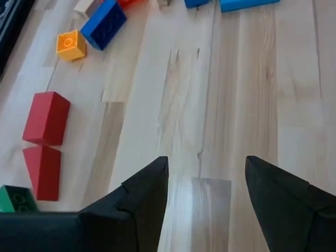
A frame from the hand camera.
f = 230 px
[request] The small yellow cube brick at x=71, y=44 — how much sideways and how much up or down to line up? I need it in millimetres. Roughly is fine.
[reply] 169 mm to the left, 58 mm up
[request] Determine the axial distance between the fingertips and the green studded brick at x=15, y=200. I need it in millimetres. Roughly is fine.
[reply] 100 mm
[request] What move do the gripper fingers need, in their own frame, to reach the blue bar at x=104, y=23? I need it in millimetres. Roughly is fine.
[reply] 122 mm to the left, 85 mm up, 242 mm forward
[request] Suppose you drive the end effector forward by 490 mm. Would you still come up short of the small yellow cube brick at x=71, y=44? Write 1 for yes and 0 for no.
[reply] 0
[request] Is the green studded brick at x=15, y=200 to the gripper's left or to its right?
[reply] left
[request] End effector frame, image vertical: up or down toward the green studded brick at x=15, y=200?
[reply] down
